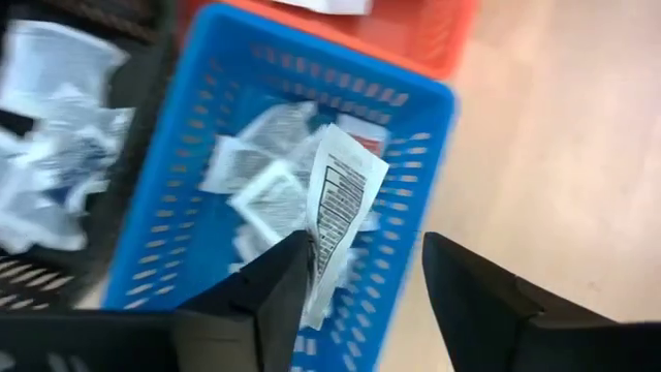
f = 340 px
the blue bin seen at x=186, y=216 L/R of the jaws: left
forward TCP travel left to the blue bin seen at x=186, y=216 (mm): 56
